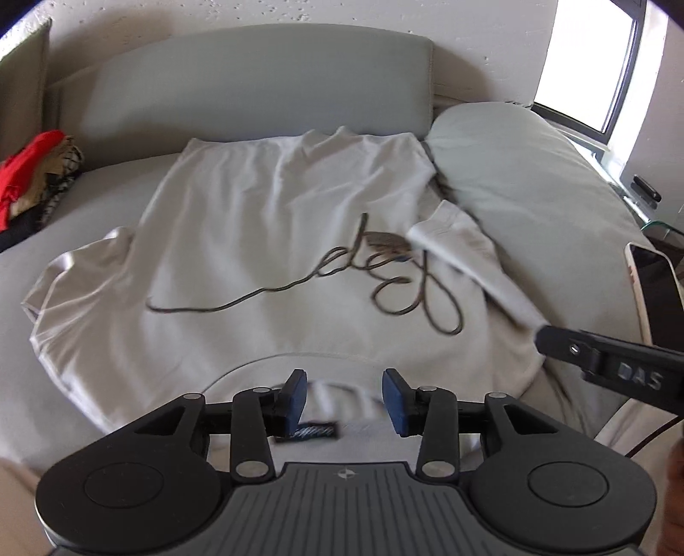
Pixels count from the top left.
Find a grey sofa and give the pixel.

x=257, y=86

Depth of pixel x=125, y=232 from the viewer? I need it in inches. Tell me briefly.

Looks like 11.8 inches.

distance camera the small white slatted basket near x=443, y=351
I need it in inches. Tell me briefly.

I don't see the small white slatted basket anywhere in the frame.

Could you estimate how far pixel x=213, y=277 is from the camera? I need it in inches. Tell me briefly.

It's 10.6 inches away.

